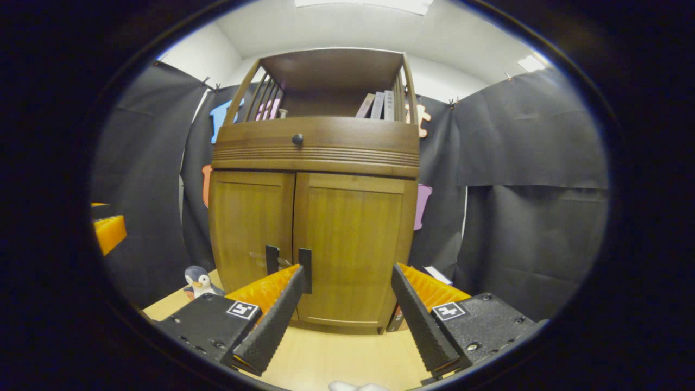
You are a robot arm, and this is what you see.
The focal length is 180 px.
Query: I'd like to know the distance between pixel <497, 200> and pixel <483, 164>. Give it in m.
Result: About 0.245 metres
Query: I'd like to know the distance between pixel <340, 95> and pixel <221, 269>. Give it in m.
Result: About 1.005 metres
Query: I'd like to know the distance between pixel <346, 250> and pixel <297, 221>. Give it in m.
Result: About 0.134 metres
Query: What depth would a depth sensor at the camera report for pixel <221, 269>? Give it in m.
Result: About 0.397 metres
